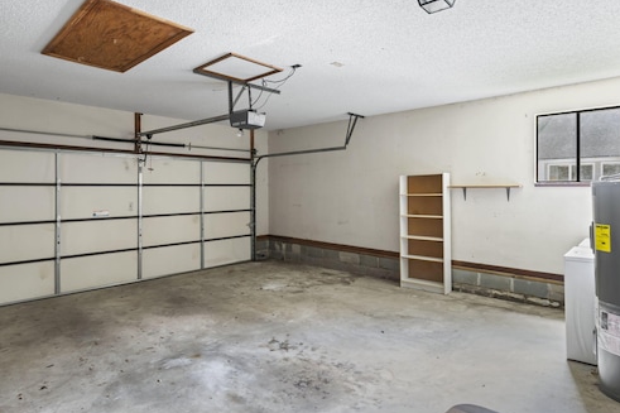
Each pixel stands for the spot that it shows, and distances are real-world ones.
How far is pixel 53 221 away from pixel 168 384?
11.1 feet

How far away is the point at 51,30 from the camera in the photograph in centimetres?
258

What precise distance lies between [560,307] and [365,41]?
3.80 m

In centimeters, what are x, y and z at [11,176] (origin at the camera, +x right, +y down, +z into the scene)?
(-376, -39, 450)

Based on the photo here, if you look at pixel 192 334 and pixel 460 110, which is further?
pixel 460 110

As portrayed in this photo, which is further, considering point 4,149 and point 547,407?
point 4,149

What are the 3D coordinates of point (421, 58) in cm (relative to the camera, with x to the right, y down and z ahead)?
(100, -135, 335)

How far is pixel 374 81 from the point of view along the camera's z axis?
406cm

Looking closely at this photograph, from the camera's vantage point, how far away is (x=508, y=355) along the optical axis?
3263 millimetres

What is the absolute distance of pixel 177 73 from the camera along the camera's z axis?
11.9ft

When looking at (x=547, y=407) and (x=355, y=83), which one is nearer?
(x=547, y=407)

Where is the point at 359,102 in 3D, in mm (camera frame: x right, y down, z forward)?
(671, -1436, 5086)

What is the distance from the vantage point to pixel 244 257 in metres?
7.24

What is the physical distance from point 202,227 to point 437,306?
3.98 metres

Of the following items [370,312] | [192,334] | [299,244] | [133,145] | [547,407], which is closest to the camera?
[547,407]

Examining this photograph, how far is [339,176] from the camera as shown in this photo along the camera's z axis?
258 inches

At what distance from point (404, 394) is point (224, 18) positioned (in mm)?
2852

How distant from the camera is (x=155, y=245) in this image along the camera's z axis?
5912 mm

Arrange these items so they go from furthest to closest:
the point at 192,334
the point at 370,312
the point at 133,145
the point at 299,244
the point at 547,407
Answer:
the point at 299,244 > the point at 133,145 > the point at 370,312 > the point at 192,334 > the point at 547,407

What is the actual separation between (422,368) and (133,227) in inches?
179

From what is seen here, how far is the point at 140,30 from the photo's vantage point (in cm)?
261

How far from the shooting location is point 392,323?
3.99m

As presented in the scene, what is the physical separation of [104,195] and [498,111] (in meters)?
5.53
